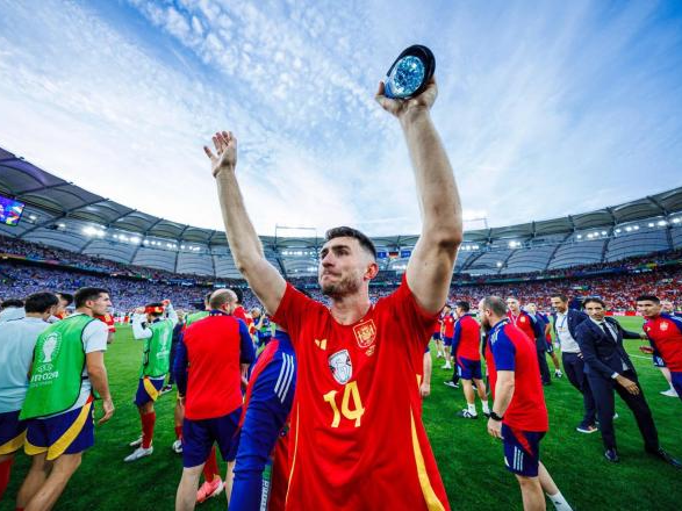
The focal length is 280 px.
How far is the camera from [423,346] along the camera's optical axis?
4.96 ft

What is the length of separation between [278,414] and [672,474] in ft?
18.0

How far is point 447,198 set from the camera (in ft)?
3.89

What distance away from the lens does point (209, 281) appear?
1674 inches

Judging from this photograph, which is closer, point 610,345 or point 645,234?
point 610,345

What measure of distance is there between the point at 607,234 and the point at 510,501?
50.0 metres

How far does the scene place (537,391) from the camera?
10.1 ft

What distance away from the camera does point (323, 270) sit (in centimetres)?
170

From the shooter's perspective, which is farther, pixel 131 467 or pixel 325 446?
pixel 131 467

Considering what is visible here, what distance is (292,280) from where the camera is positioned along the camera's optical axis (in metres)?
44.6

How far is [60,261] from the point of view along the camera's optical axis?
32.0 m

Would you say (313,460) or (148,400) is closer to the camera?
(313,460)

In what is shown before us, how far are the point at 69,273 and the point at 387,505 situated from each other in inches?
1810

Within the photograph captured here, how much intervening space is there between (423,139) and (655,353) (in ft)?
21.2

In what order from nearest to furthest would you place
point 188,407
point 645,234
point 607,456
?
1. point 188,407
2. point 607,456
3. point 645,234

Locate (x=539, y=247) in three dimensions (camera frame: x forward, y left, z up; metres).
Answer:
(43.47, -30.44, 1.12)

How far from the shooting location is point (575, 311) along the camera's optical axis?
224 inches

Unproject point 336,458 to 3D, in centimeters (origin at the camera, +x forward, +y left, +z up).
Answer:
(124, 2, -90)

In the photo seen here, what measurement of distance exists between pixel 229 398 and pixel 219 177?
8.56 feet

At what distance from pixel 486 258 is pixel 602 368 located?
46395mm

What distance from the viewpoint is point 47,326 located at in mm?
3116

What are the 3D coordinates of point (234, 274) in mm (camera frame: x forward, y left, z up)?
(45348, 17714, -3208)

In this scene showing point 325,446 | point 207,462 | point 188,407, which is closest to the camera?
point 325,446
